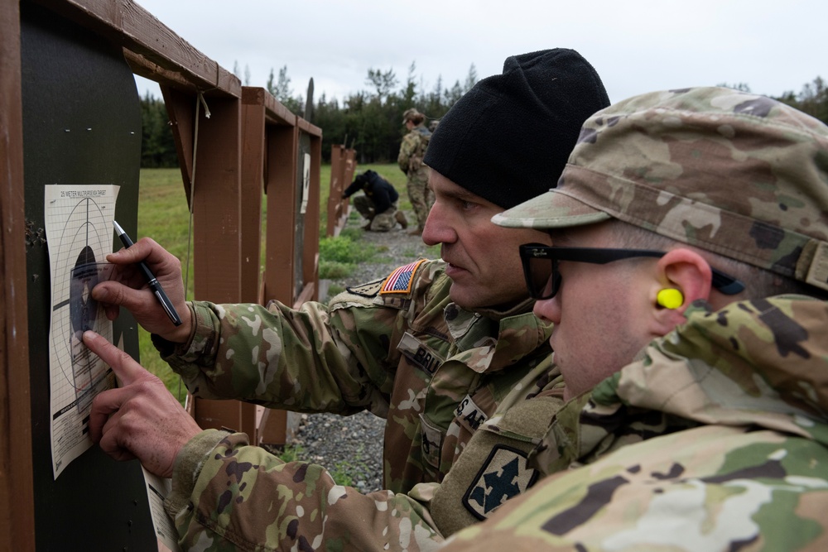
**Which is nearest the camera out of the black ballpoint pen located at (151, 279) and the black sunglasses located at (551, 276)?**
I'd say the black sunglasses.

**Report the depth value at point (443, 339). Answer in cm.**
It's about 101.5 centimetres away.

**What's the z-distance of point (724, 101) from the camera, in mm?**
I'd say 671 millimetres.

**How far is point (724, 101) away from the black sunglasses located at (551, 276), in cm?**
Close to 18.7 centimetres.

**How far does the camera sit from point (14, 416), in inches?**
Estimated at 25.5 inches.

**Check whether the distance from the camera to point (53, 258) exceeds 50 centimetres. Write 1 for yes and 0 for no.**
1

